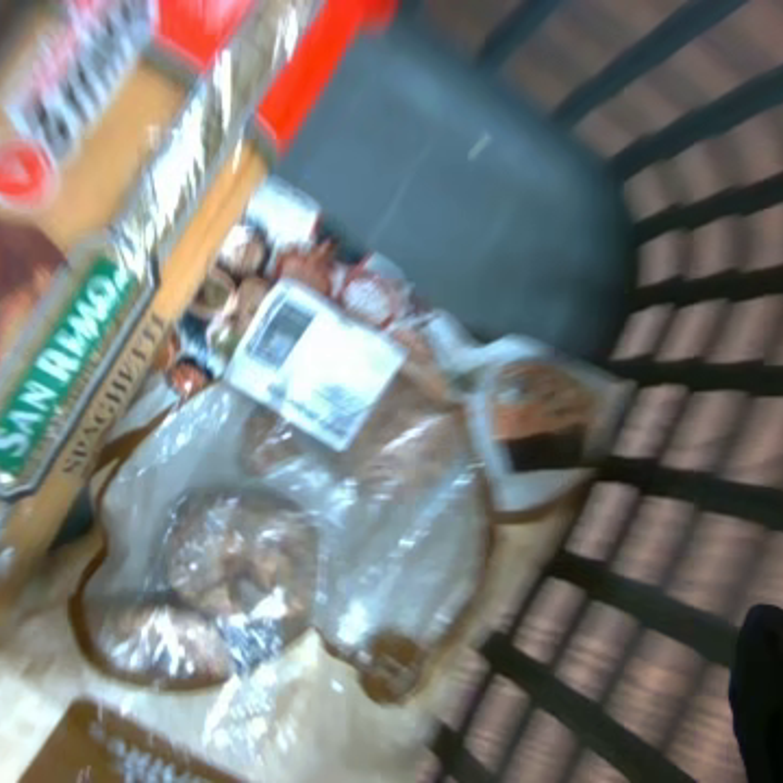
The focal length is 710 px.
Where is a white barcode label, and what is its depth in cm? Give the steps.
Position in the image: (314, 366)
Opposite edges: (251, 325), (374, 403)
Span in pixels = sqrt((374 - 251)**2 + (403 - 325)**2) = 146 px
Real span ~ 4.9 cm
Distance from the camera = focal length * real span / span in pixels = 710 * 4.9 / 146 = 23.8 cm
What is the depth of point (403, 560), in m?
0.238
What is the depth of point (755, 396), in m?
0.201
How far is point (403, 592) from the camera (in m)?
0.237
